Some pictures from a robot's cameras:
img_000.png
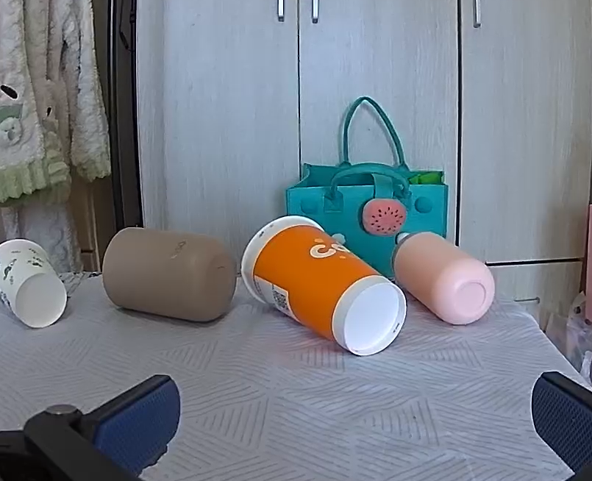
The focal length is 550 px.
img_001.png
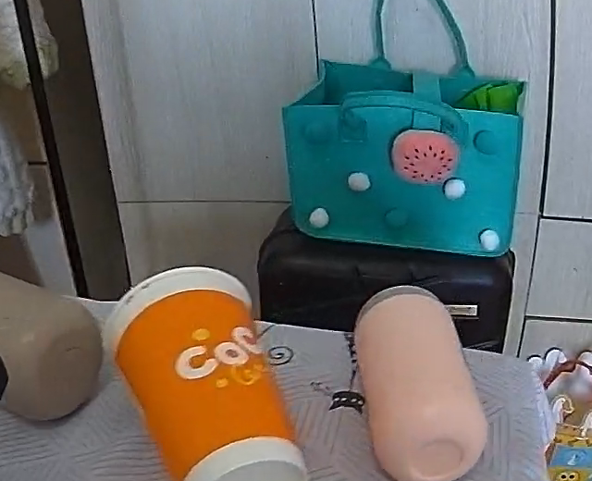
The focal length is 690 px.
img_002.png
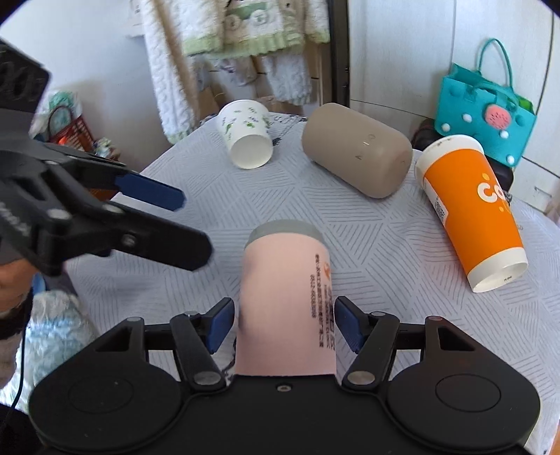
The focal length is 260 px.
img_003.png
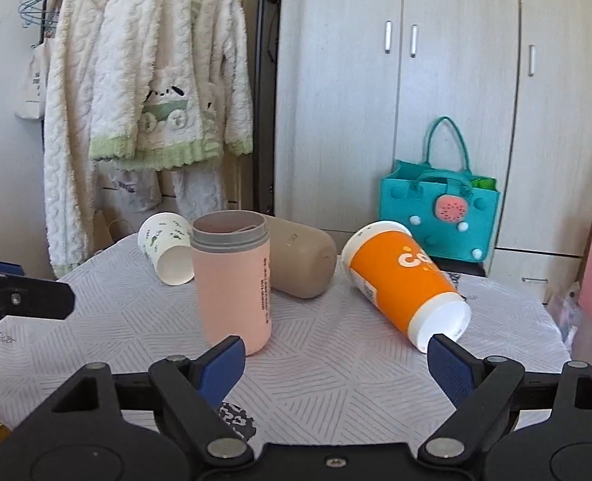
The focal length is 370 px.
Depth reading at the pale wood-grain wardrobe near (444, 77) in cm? 90.7
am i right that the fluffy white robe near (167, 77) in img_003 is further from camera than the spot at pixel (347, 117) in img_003 no
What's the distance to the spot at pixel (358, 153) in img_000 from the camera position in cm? 115.5
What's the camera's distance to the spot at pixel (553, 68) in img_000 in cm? 112.6
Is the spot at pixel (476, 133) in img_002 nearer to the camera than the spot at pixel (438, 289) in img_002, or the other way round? spot at pixel (438, 289) in img_002
